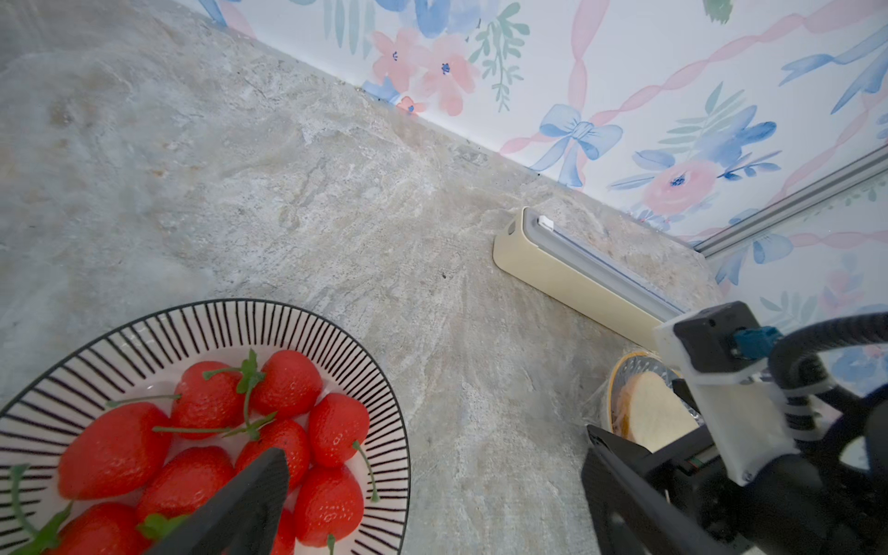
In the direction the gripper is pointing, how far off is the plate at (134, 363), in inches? 2.9 inches
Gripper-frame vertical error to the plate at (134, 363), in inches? down by 1.1 inches
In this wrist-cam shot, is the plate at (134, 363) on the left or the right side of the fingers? left
